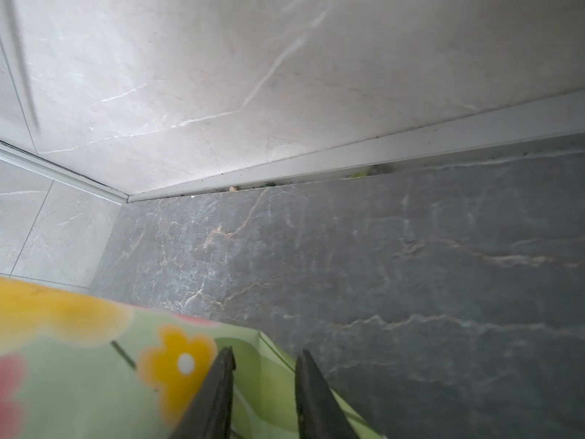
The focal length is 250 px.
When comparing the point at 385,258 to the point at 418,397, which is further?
the point at 385,258

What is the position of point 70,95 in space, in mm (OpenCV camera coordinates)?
(-232, -121, 232)

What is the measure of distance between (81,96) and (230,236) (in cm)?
20.1

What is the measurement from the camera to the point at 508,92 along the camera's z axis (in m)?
0.124

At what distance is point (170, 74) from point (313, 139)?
0.372 feet

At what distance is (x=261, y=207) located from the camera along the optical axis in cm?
22.0

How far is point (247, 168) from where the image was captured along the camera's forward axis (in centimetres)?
26.6

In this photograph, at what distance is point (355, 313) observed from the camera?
0.135 m

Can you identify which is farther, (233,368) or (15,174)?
(15,174)

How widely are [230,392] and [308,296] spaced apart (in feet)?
0.283

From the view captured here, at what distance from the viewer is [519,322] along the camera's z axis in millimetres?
97

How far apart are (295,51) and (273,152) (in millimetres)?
104

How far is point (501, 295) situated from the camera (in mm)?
102

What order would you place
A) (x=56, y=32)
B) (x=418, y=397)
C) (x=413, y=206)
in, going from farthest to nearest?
1. (x=56, y=32)
2. (x=413, y=206)
3. (x=418, y=397)

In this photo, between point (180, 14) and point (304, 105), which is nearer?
point (180, 14)

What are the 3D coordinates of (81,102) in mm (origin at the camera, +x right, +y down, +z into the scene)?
(-226, -116, 240)

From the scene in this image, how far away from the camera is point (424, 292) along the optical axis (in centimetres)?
11.8

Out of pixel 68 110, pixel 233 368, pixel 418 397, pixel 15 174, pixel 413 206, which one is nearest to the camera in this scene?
pixel 233 368

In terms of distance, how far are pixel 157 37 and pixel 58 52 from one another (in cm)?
10.7

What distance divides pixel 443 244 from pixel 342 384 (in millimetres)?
80

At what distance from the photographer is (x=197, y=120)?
0.215 meters

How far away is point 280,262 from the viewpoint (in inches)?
7.18

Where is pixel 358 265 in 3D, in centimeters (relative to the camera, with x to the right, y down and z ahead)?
(3.6, 2.4, 14.2)
